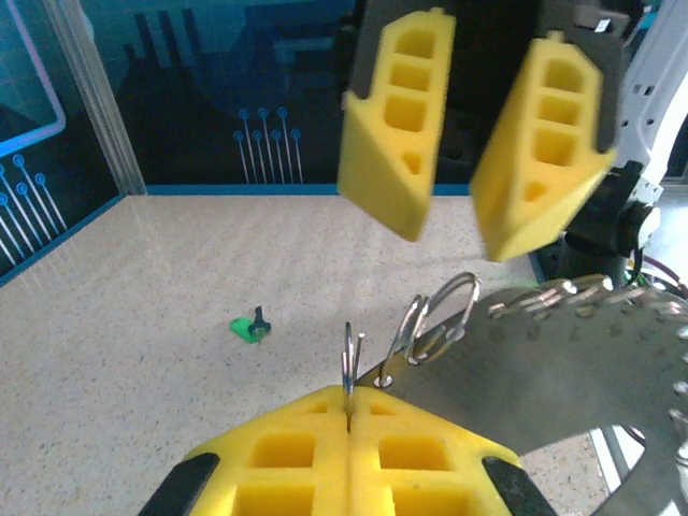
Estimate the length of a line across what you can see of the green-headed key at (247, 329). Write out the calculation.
Actual span ≈ 3.2 cm
Edge pixels: (238, 335), (264, 320)
Apparent span = √((264 - 238)² + (335 - 320)²) = 30 px
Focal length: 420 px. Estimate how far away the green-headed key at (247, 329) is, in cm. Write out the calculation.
Depth = focal length · actual span / apparent span = 420 · 3.2 / 30 = 44.8 cm
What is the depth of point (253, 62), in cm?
69.7
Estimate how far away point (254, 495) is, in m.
0.059
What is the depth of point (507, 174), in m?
0.110
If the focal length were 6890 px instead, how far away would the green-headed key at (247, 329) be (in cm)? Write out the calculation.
Depth = focal length · actual span / apparent span = 6890 · 3.2 / 30 = 734.9 cm
